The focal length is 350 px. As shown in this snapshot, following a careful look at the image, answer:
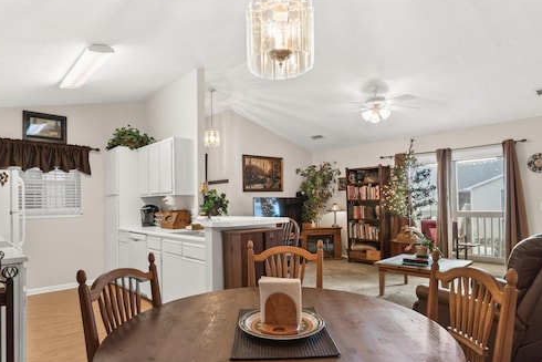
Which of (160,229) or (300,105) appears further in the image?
(300,105)

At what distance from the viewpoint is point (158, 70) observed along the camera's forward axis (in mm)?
4487

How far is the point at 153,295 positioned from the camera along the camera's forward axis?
5.41ft

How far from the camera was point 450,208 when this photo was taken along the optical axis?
607 cm

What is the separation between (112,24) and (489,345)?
12.1ft

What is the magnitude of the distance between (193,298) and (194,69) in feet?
11.9

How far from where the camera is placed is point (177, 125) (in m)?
5.03

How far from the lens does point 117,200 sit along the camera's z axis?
16.7ft

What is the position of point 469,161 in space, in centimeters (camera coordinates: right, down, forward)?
(342, -33, 611)

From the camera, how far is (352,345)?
112cm

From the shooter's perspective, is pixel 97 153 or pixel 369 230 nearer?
pixel 97 153

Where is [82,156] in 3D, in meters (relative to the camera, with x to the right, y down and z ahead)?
(-2.80, -0.35, 5.25)

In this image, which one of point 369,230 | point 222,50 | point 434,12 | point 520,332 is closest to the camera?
point 520,332

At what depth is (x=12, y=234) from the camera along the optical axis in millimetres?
3971

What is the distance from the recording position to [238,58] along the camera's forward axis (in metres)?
4.44

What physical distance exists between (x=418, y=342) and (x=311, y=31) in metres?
1.67

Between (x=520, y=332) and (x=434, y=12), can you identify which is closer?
(x=520, y=332)

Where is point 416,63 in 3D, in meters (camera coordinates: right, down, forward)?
(1.66, -1.33, 4.13)

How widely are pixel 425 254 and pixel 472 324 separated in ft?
9.93

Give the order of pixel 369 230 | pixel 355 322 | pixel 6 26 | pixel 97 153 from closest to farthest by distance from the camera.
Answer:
1. pixel 355 322
2. pixel 6 26
3. pixel 97 153
4. pixel 369 230

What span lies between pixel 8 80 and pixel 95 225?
94.6 inches

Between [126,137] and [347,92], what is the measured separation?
331cm

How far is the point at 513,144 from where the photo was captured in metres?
5.32
